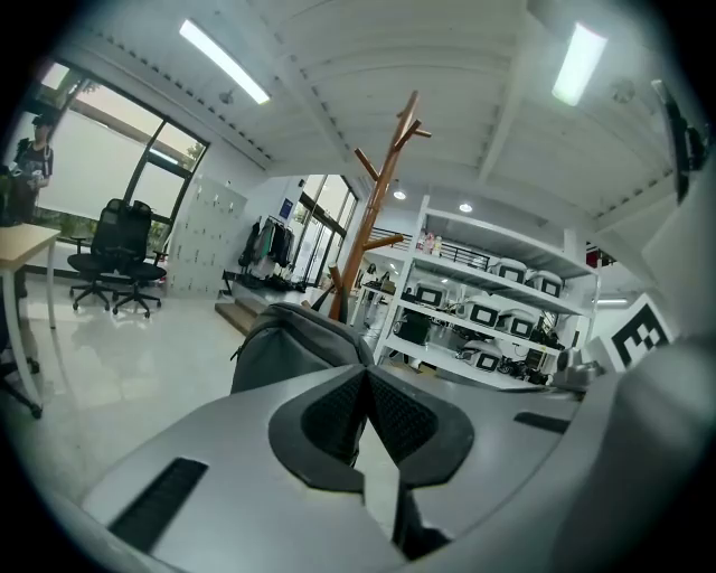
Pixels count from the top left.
Input: I wonder if the coat rack at <375, 214> is further away from the camera than point <368, 260>.
Output: no
Input: I wonder if point <302, 223> is further away from the camera than the backpack at <292, 341>.
Output: yes
Input: I wonder if point <487, 168> is further away from the camera than point <396, 231>.
Output: no
Input: I wonder if point <345, 243> is further away from the camera than point <443, 142>.
Output: yes
